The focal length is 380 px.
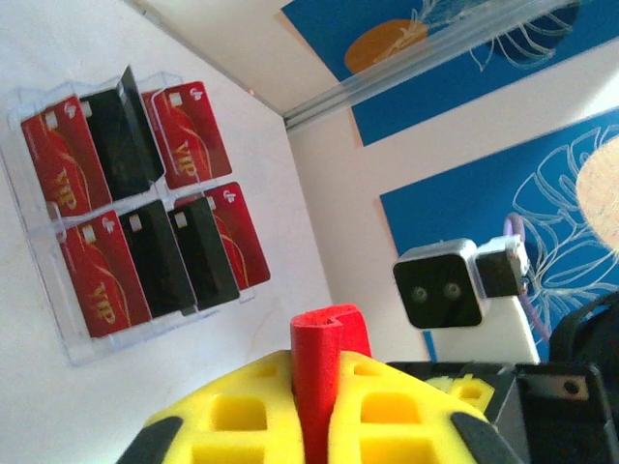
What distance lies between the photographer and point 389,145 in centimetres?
78.5

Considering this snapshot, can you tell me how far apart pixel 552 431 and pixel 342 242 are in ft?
2.109

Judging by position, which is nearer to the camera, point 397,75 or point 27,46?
point 27,46

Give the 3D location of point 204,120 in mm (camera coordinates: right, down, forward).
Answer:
(-90, -95, 324)

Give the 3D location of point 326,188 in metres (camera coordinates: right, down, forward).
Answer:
(0.036, -0.094, 0.829)

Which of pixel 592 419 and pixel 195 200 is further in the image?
pixel 195 200

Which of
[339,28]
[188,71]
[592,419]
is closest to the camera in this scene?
[592,419]

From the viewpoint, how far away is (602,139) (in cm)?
63.9

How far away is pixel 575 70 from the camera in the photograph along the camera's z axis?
2.171 ft

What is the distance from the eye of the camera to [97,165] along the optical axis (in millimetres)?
273

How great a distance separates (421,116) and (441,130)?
0.166 feet

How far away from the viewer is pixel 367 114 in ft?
2.653

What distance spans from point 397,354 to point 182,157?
1.934 feet

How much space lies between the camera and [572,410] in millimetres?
163

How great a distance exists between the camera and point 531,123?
0.684 meters

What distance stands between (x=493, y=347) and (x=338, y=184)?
64.9 centimetres

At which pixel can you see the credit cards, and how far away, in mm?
[189, 130], 319 mm

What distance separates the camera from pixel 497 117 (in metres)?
0.707
